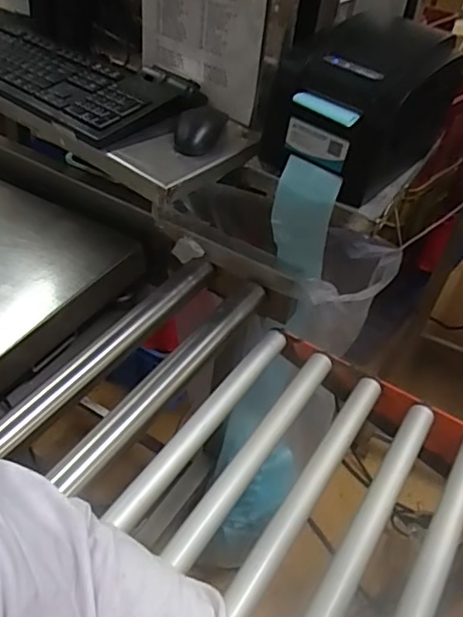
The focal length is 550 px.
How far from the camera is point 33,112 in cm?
73.7

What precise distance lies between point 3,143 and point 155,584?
3.041ft

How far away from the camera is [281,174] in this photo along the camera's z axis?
691 mm

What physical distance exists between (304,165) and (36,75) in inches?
16.21

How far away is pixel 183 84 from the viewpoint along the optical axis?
773 mm

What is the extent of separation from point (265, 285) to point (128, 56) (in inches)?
19.36

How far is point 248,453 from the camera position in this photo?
2.040 ft

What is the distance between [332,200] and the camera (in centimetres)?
65.5

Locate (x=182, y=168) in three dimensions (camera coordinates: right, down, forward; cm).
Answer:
(-6.0, -17.3, 68.2)

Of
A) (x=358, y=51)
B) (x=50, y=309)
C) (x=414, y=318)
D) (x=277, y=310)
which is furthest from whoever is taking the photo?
(x=414, y=318)

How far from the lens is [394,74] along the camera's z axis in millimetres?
592

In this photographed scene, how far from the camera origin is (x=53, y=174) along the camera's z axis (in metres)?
0.994

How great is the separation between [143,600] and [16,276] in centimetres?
58.5

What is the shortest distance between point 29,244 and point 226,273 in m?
0.320

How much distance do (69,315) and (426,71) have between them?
55.6 centimetres

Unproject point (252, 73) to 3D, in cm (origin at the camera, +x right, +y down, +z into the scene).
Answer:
(2.7, -30.7, 72.7)

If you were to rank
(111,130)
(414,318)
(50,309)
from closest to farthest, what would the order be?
(111,130), (50,309), (414,318)

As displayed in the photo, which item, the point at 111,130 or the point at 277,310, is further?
the point at 277,310

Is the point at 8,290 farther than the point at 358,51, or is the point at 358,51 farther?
the point at 8,290

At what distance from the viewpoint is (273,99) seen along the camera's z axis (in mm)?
692

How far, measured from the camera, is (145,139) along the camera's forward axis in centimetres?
72.4

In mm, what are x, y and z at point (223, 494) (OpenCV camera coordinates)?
(-9, 201, 598)

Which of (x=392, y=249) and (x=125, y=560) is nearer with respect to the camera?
(x=125, y=560)
